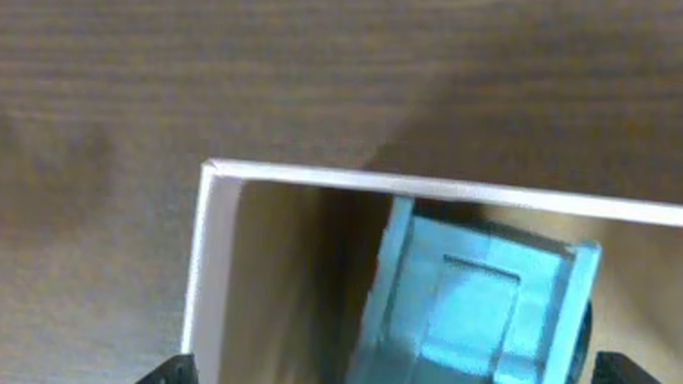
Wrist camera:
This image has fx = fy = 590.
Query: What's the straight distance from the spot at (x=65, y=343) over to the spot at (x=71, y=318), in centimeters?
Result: around 1.0 centimeters
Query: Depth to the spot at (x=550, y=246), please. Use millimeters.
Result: around 131 millimeters
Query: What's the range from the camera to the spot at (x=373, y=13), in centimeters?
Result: around 20.6 centimeters
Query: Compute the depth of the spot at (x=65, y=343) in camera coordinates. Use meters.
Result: around 0.242 meters
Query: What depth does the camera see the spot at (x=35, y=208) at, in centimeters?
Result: around 24.6 centimeters
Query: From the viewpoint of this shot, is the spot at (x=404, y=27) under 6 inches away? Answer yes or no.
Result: no
